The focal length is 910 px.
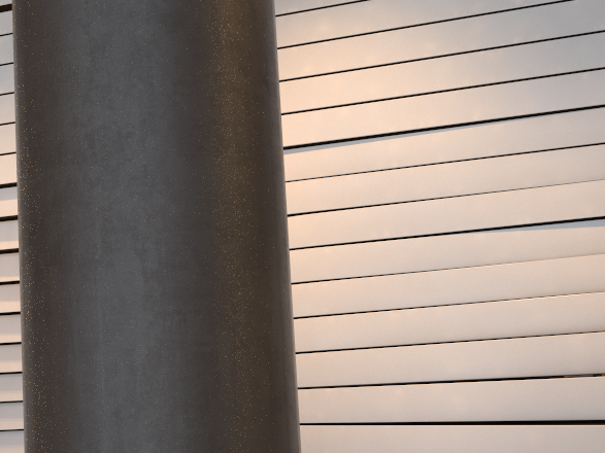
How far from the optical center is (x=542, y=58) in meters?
4.59

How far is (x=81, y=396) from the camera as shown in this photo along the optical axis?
1.06 meters

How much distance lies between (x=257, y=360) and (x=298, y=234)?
3621 mm

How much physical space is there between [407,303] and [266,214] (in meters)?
3.37

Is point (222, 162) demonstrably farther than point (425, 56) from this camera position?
No

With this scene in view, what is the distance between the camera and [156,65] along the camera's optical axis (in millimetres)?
1124

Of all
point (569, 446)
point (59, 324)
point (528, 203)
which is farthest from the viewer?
point (528, 203)

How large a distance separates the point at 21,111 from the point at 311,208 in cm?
357

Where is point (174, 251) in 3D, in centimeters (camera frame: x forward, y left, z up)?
(109, 15, -3)

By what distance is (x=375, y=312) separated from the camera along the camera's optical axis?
4.48 meters

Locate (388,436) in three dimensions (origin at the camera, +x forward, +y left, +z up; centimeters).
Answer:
(416, -39, -96)

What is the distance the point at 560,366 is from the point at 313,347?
123 cm

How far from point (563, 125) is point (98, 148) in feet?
12.3

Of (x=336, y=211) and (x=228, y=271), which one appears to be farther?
(x=336, y=211)

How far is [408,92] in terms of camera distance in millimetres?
4712

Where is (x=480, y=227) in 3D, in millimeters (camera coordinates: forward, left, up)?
(4497, -857, -7)

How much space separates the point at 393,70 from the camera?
15.6 feet

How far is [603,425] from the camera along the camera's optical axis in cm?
348

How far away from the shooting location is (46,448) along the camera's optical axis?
109cm

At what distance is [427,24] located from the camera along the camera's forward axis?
4.78 m

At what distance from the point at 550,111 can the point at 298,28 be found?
4.46 ft

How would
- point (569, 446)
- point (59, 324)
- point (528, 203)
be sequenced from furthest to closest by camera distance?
point (528, 203) → point (569, 446) → point (59, 324)

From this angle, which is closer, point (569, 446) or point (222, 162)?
point (222, 162)
